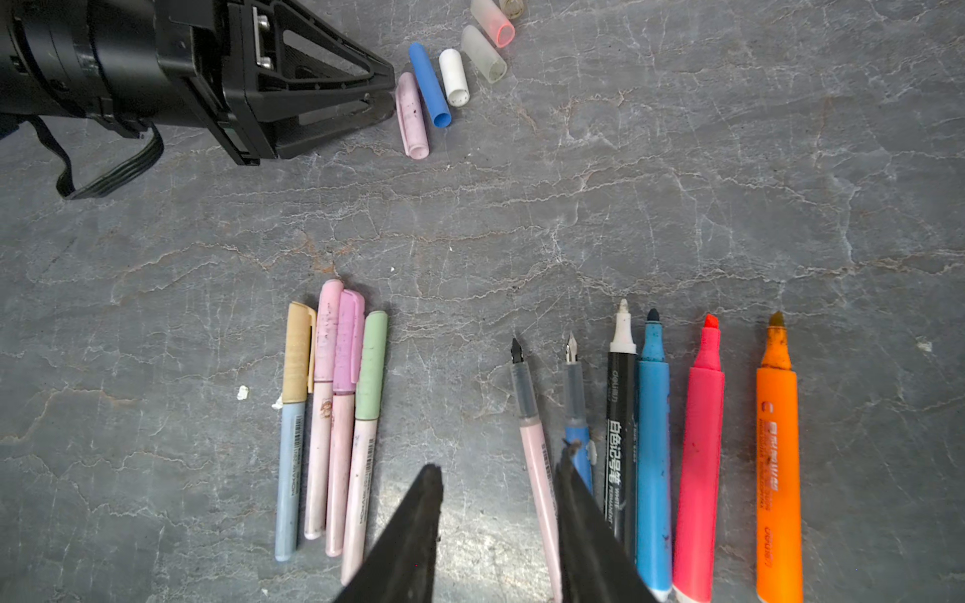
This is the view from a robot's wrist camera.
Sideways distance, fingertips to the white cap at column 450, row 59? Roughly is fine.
3 cm to the left
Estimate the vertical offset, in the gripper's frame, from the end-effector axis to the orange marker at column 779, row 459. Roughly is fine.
4 cm down
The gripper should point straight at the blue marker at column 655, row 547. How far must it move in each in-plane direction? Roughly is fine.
7 cm to the right; 7 cm down
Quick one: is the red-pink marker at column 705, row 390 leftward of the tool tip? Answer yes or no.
no
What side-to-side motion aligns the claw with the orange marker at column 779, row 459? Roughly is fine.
13 cm to the right
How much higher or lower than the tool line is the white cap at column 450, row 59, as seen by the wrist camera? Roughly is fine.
12 cm up
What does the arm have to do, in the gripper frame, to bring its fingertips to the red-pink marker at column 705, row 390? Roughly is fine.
10 cm to the right; 2 cm down; 6 cm forward
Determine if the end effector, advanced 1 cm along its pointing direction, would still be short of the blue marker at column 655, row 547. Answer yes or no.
yes
